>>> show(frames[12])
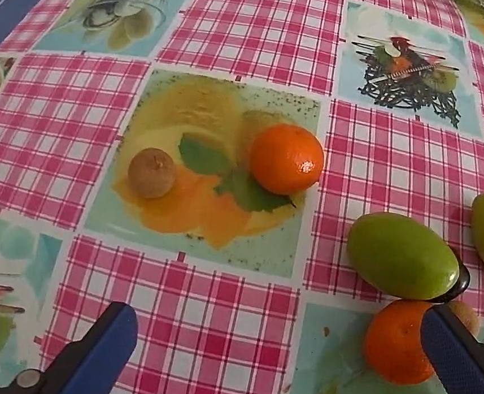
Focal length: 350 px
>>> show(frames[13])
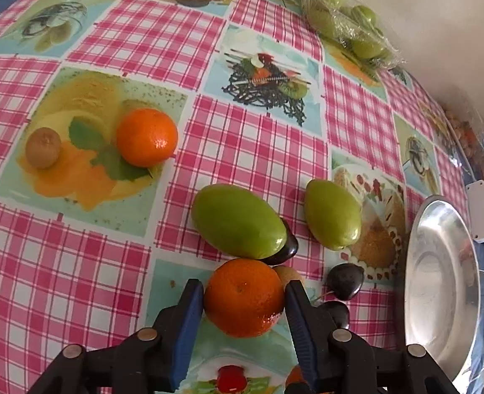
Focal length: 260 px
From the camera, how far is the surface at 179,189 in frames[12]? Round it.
0.18 m from the camera.
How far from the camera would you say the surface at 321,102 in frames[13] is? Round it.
I'd say 0.24 m.
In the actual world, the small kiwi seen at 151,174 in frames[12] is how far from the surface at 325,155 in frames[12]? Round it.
Close to 0.10 m.
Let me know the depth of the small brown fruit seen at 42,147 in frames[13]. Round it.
Roughly 0.11 m from the viewpoint.
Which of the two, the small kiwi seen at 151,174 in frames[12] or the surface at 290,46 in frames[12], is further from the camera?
The surface at 290,46 in frames[12], it's more distant.
